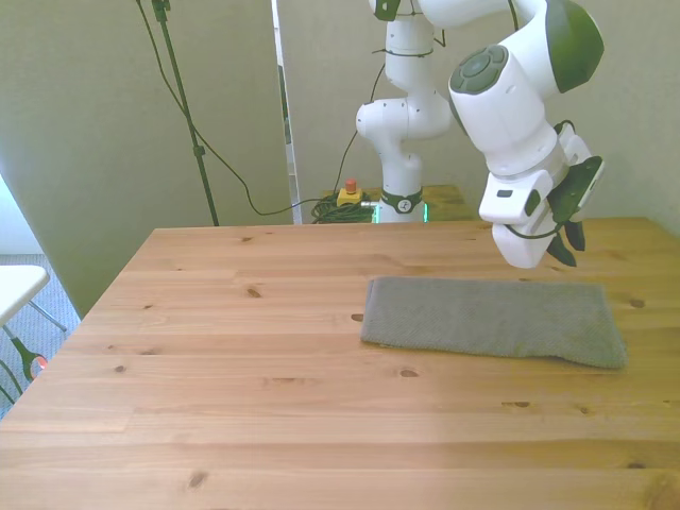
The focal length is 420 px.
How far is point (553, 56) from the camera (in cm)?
49.0
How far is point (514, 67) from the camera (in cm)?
44.6
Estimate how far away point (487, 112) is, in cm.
46.1
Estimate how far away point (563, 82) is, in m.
0.507
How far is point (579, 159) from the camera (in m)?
0.579
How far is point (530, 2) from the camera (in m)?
0.541
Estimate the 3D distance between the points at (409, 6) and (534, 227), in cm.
51.6
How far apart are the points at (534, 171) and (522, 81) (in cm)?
10.8
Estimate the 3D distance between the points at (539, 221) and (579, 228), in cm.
11.5
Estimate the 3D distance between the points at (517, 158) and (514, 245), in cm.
11.0
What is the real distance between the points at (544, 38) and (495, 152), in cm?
14.2
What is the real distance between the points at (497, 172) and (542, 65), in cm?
13.2
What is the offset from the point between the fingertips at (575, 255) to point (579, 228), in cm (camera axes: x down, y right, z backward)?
-3.9, -0.8, 2.6
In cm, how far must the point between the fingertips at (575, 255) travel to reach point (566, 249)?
5.1
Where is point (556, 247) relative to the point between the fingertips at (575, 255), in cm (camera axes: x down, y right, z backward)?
-1.2, -4.7, 3.5
